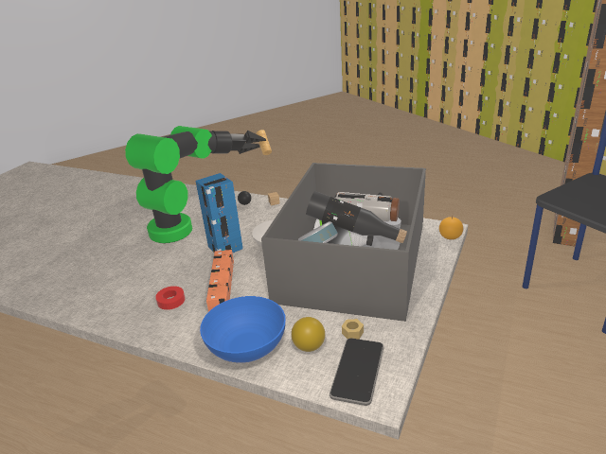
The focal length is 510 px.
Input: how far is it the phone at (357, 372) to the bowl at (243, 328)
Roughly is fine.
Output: 0.3 m
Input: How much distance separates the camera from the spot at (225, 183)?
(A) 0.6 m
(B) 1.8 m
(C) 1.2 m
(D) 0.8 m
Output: C
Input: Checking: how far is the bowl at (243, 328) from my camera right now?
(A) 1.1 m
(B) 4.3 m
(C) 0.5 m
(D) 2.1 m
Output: A
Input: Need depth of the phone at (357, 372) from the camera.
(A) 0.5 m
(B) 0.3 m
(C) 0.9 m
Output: C
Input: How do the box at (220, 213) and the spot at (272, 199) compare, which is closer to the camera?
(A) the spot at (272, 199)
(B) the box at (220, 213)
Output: B
